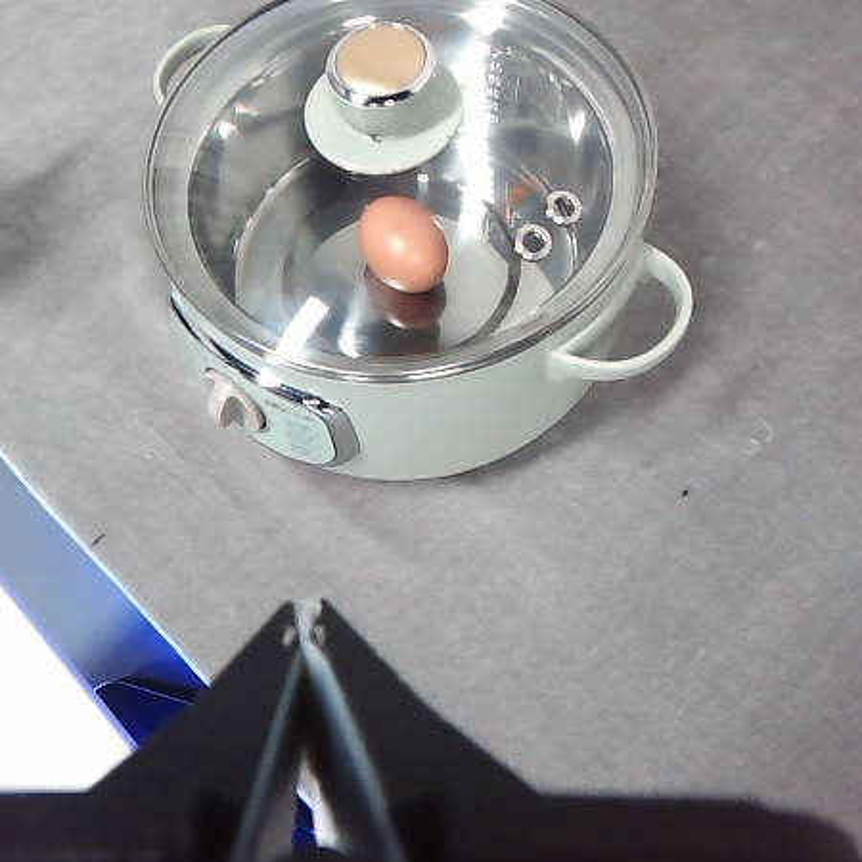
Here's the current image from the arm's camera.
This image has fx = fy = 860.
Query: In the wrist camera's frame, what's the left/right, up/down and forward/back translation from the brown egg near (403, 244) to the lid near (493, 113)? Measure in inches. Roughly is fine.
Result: 2 right; 3 up; 0 forward
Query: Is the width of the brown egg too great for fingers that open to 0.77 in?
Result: Yes.
